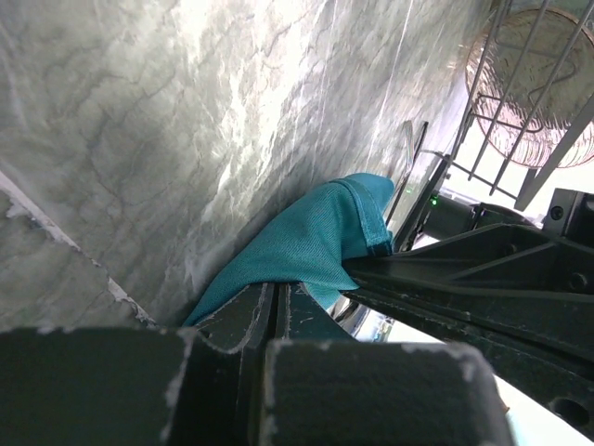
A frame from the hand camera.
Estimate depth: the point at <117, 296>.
8.9 cm
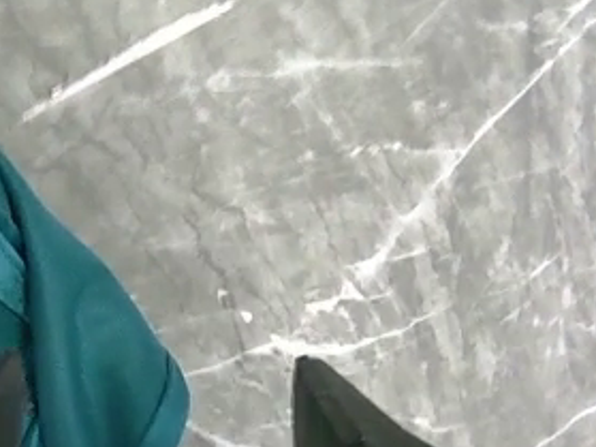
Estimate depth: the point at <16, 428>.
14.2 cm
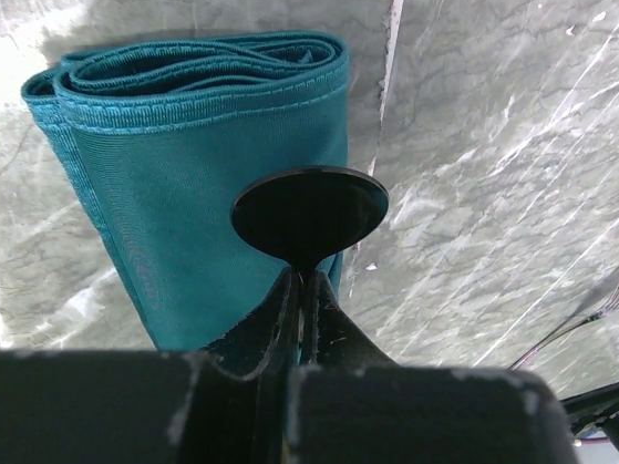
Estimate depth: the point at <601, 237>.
24.4 cm
